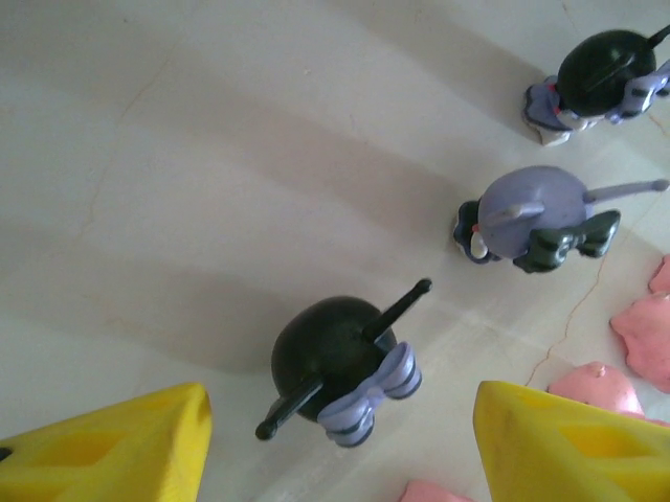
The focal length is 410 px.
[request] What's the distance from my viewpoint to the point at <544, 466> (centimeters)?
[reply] 6.4 cm.
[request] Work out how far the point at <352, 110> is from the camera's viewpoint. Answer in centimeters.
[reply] 16.8 cm.
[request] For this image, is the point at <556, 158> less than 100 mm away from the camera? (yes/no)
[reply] No.
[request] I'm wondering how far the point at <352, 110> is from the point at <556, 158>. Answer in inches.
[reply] 4.0 in.
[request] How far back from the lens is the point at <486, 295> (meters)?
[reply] 0.175 m.
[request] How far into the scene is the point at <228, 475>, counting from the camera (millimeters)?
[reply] 142 mm.
